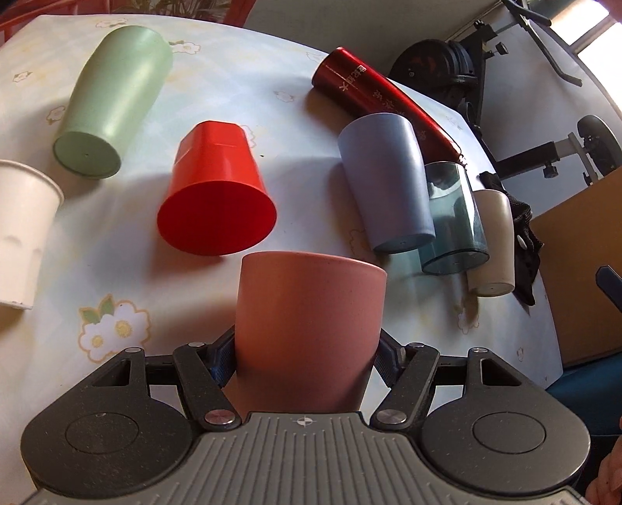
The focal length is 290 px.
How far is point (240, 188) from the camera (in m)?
0.129
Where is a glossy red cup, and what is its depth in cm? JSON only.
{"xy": [216, 194], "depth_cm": 12.8}
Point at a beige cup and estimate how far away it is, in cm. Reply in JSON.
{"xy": [494, 241], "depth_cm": 24.6}
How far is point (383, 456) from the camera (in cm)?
4.7
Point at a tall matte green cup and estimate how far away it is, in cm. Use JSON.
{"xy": [113, 101], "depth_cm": 12.4}
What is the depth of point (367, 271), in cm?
10.0
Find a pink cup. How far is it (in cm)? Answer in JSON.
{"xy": [309, 330], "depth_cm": 9.5}
